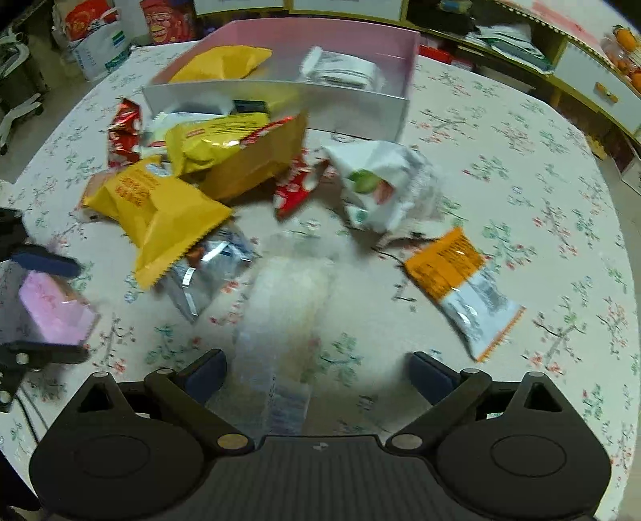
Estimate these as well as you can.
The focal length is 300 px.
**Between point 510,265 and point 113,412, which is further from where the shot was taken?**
point 510,265

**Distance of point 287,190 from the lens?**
about 17 centimetres

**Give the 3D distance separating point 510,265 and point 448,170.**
about 9 centimetres

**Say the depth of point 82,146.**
about 24 centimetres

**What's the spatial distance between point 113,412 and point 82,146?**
about 36 centimetres

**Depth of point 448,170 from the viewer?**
about 21 centimetres

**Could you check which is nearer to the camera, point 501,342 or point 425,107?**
point 501,342

